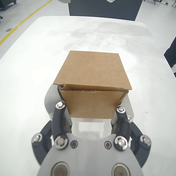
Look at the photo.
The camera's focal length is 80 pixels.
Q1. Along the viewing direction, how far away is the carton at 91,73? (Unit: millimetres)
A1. It's roughly 99 millimetres from the lens.

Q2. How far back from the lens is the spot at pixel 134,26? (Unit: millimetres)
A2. Roughly 375 millimetres.

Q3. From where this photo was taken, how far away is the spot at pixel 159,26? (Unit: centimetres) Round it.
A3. Estimated at 186 centimetres.

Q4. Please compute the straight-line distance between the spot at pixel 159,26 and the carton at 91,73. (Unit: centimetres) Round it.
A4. Close to 304 centimetres.

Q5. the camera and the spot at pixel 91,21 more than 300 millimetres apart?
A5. yes

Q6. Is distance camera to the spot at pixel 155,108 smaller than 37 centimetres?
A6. yes

